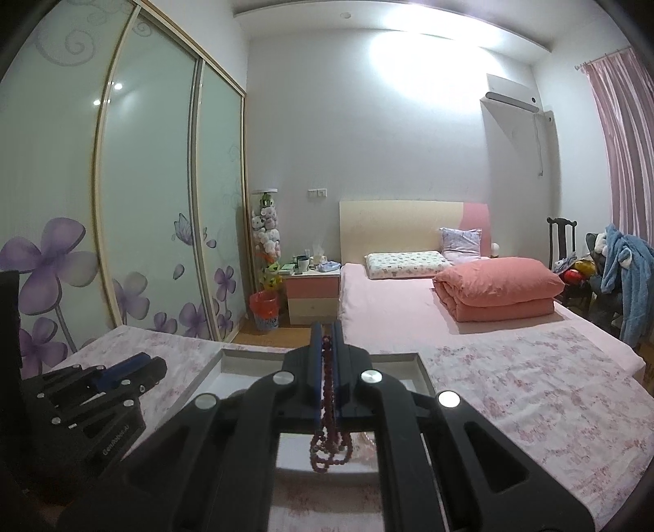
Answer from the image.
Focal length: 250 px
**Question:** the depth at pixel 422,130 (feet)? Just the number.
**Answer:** 6.6

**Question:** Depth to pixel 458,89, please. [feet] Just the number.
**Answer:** 6.1

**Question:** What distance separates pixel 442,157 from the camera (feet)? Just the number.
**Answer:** 6.8

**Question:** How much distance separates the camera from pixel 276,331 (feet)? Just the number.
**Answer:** 6.7

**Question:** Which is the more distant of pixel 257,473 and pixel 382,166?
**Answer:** pixel 382,166

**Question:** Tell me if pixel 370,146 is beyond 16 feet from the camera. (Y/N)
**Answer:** N.

